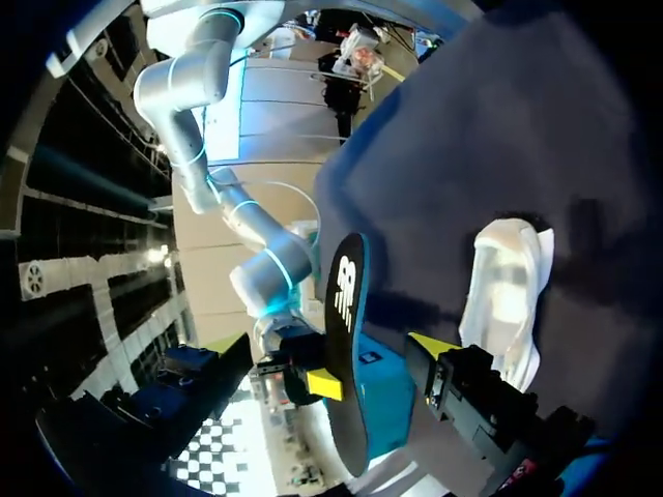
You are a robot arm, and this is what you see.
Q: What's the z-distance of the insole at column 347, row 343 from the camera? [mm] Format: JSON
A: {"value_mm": 160}
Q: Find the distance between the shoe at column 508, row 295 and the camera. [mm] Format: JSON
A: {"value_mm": 174}
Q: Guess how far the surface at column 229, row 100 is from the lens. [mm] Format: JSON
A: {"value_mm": 1319}
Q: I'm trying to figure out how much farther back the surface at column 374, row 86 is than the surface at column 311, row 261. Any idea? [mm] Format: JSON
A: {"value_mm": 1179}
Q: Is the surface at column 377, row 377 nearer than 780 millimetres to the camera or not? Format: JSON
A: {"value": true}
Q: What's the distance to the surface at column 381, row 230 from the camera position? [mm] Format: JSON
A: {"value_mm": 545}
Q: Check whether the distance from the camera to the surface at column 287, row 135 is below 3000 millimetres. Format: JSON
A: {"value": true}
